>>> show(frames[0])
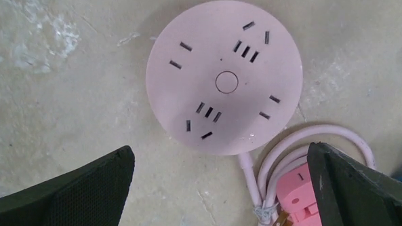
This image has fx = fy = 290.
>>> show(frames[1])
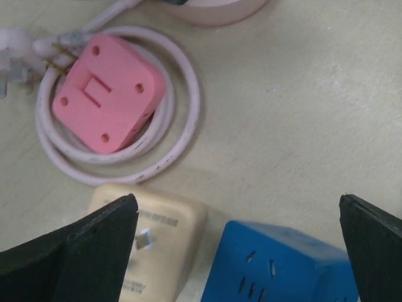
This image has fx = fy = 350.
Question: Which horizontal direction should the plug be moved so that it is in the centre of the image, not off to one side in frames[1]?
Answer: right

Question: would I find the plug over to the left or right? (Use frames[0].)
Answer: right

